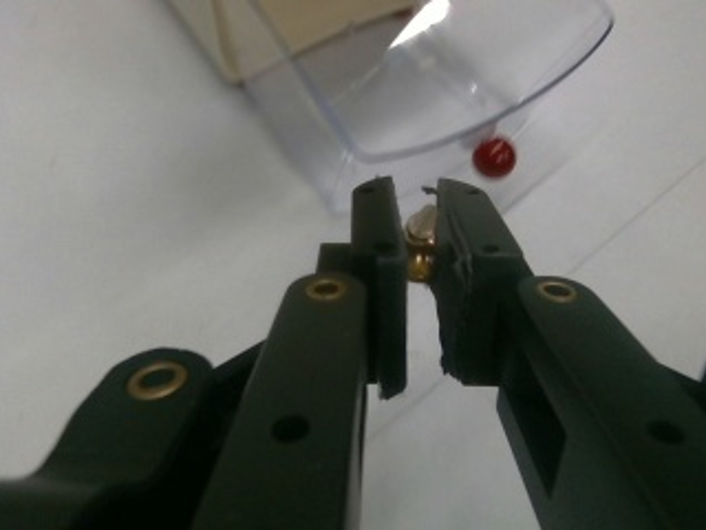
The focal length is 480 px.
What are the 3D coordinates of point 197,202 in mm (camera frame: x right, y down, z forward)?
(-64, -26, 204)

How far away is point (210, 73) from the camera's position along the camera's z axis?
9.20 inches

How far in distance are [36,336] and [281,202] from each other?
4.02 inches

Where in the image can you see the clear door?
(431, 76)

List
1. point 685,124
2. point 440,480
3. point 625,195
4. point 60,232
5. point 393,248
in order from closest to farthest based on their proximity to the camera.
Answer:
point 393,248 < point 440,480 < point 60,232 < point 625,195 < point 685,124

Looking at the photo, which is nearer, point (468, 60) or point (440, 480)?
point (440, 480)

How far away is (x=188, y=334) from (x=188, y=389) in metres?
0.123

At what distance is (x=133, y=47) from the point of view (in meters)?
0.238

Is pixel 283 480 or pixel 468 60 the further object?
pixel 468 60

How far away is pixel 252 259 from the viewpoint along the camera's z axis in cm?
19.4

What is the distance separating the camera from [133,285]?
18.7 centimetres

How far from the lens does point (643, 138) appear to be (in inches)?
9.18

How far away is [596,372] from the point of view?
6.1 cm

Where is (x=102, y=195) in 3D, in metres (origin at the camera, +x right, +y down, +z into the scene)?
(-0.102, -0.029, 0.203)

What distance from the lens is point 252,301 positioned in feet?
0.612

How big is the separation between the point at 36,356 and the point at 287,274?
0.092 metres

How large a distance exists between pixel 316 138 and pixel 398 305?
14.9cm

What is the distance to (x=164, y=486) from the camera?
5.4 centimetres
